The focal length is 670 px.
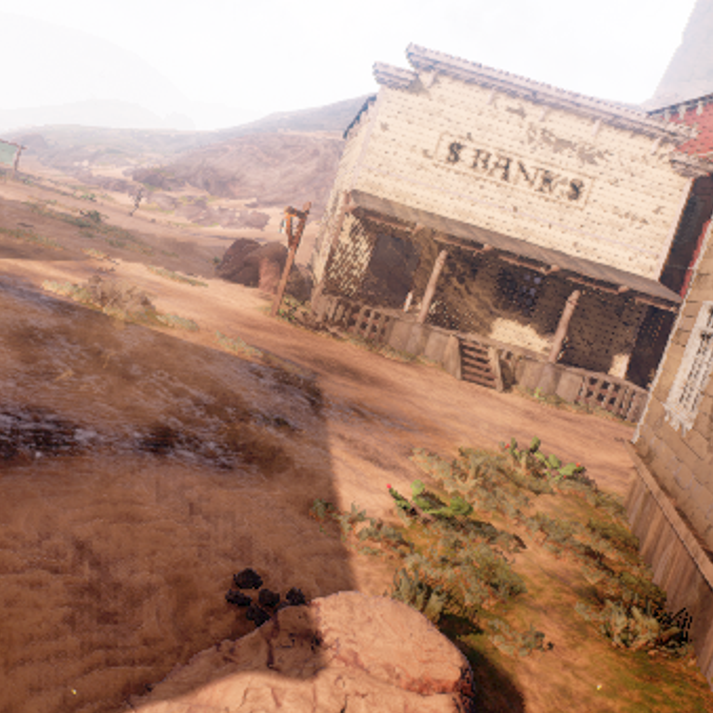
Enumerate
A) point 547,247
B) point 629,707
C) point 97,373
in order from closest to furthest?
point 629,707 → point 97,373 → point 547,247

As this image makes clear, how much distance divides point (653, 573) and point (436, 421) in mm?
4873

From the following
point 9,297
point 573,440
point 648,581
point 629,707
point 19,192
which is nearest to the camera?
point 629,707

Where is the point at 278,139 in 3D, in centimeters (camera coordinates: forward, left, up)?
(5878, 714, 1983)

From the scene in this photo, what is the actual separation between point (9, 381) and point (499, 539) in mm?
5990

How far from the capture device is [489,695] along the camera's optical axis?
17.4 feet

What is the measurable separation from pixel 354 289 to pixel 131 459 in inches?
598

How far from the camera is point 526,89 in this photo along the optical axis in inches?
810

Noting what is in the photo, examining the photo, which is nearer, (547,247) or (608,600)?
(608,600)

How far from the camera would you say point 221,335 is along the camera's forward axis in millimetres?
13724

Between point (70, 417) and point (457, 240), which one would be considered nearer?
point (70, 417)

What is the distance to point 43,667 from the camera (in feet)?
12.7

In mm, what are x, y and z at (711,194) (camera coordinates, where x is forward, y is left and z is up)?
(23305, -11507, 5492)

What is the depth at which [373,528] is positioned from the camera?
707cm

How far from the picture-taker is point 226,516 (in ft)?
21.2

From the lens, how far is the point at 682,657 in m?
6.92

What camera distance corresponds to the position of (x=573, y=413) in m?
19.4

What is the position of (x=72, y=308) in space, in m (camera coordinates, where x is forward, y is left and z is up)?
(11.80, 5.24, 0.91)

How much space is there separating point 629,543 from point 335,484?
4.25 m

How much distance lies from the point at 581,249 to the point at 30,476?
19.5 metres

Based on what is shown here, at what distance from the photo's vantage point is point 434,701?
433cm

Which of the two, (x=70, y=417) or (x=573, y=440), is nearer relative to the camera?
(x=70, y=417)

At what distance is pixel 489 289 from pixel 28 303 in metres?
14.7
